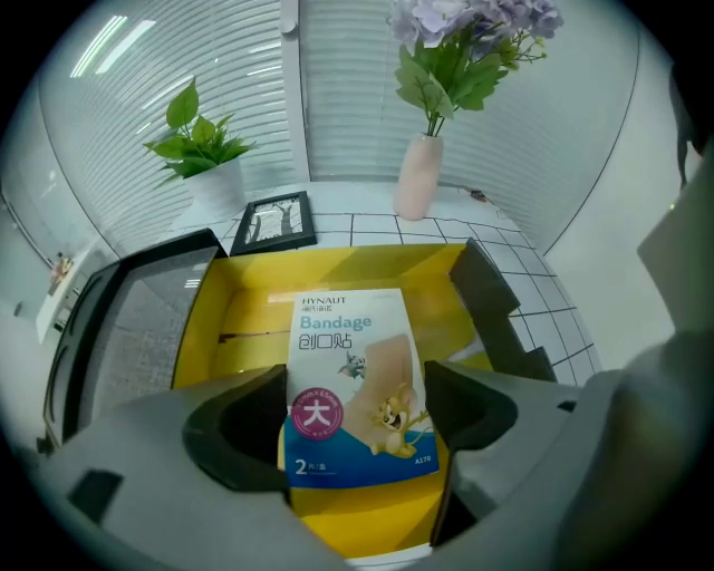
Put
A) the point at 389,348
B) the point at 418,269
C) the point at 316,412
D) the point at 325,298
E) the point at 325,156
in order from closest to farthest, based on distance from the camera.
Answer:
the point at 316,412 < the point at 389,348 < the point at 325,298 < the point at 418,269 < the point at 325,156

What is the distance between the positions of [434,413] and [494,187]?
58.9 cm

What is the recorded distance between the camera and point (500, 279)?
0.115 metres

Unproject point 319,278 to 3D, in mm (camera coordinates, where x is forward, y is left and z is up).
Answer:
(159, 37, 6)

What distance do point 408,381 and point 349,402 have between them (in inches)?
1.60

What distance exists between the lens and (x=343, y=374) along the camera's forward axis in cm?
10.2

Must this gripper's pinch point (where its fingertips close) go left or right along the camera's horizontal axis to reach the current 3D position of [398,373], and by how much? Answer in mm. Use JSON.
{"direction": "right", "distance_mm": 19}

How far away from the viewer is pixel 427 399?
97 mm

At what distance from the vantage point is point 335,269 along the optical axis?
155 mm

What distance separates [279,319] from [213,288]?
6.4cm

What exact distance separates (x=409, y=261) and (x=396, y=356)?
0.091 metres

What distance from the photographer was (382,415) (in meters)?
0.088

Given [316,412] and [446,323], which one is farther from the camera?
[446,323]

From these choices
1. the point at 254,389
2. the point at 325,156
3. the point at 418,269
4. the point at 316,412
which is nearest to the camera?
the point at 254,389

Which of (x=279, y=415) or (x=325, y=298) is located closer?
(x=279, y=415)

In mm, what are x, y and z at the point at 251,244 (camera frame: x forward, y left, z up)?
(194, 138, 52)

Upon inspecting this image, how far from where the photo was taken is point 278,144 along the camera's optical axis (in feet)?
0.948

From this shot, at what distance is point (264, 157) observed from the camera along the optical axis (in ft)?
1.005

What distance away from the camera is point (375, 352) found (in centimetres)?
11.2

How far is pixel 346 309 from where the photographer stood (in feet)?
0.429

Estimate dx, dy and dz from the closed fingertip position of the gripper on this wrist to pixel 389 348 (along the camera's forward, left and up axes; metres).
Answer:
(0.004, -0.014, 0.008)

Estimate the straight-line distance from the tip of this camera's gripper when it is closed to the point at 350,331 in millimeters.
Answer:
25

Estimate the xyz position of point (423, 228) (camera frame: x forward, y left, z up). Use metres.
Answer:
(0.245, -0.101, 0.088)

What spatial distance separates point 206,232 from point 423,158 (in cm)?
24.7

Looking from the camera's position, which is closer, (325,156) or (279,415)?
(279,415)

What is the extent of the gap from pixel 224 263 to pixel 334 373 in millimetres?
132

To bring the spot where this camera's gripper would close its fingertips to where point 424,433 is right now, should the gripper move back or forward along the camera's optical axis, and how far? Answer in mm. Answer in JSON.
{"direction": "back", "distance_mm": 29}
